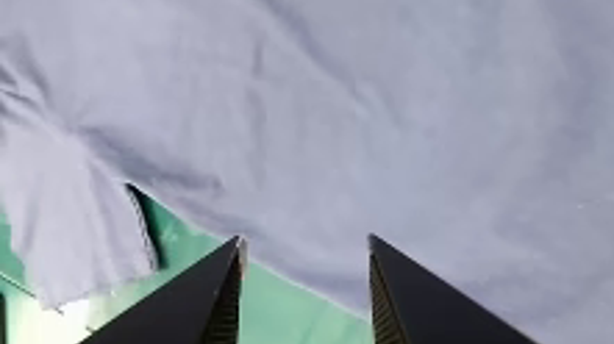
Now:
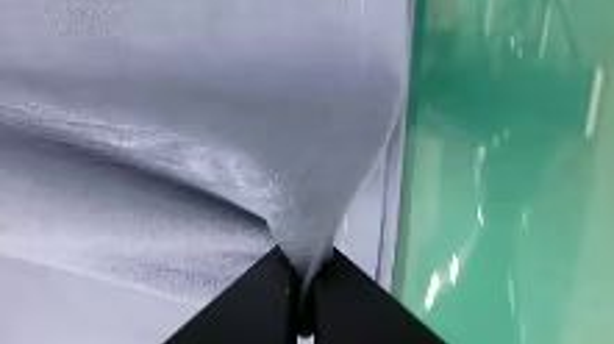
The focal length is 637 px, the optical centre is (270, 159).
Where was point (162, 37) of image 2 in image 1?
out of view
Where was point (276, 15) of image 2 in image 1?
out of view
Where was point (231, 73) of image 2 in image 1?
out of view
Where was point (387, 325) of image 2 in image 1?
on the gripper
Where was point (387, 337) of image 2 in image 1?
on the gripper
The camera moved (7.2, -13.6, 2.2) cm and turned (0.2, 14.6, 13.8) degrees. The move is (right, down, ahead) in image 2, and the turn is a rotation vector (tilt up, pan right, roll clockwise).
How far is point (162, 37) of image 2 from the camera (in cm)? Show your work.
In image 1: out of view, so can't triangulate
Depth ≈ 25.1 cm
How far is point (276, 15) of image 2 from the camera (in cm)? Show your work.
In image 1: out of view, so can't triangulate
Depth ≈ 24.0 cm
